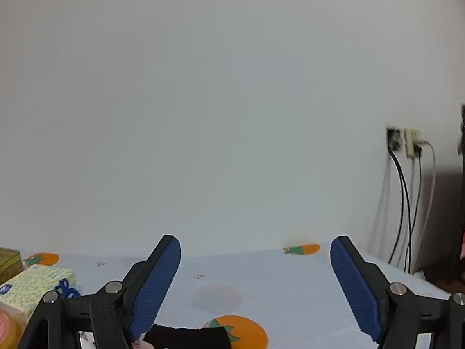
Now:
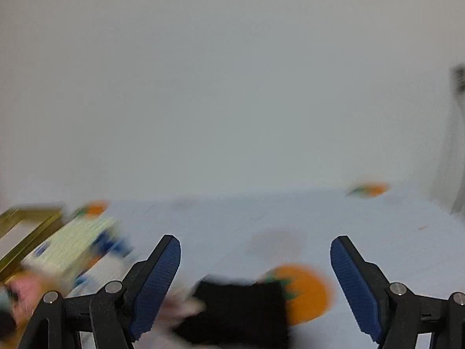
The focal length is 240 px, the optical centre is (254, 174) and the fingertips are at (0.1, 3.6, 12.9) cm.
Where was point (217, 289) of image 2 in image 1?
[169, 331]
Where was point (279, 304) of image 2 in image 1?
[225, 344]
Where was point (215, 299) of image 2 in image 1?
[167, 340]
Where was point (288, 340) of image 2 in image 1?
out of view
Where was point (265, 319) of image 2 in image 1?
out of view
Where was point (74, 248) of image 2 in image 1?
[35, 292]
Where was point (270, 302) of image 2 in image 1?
[218, 342]
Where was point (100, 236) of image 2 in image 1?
[58, 284]
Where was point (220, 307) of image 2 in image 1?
[172, 346]
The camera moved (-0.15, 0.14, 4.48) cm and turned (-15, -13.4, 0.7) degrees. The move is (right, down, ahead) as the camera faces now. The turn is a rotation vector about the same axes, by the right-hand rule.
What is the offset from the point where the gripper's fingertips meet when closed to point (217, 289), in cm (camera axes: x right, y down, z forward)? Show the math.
In image 1: (169, 331)
Lens distortion: too large to triangulate
Depth by eye ≈ 20.0 cm
Right of the camera ≈ -3.4 cm
Down from the camera ≈ 10.5 cm
From the fingertips = (right, down, depth) - fingertips = (-3.4, 10.5, 20.0) - (0.1, 3.6, 12.9) = (-3.5, 6.9, 7.1) cm
Between the fingers? no
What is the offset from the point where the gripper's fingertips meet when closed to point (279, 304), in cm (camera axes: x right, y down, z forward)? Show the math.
In image 1: (225, 344)
Lens distortion: too large to triangulate
Depth by eye ≈ 17.9 cm
Right of the camera ≈ 2.1 cm
Down from the camera ≈ 10.9 cm
From the fingertips = (right, down, depth) - fingertips = (2.1, 10.9, 17.9) - (0.1, 3.6, 12.9) = (2.0, 7.3, 5.0) cm
Between the fingers? no
